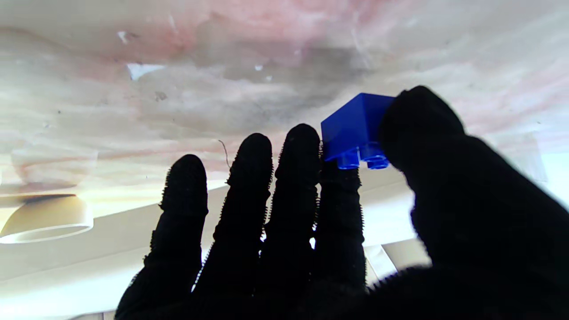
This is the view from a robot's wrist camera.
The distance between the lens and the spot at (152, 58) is 0.10 metres.
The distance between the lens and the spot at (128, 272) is 0.32 metres.
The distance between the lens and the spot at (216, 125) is 0.17 metres.
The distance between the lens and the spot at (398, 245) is 0.40 metres.
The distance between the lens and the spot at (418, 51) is 0.11 metres.
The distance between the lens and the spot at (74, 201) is 0.36 metres.
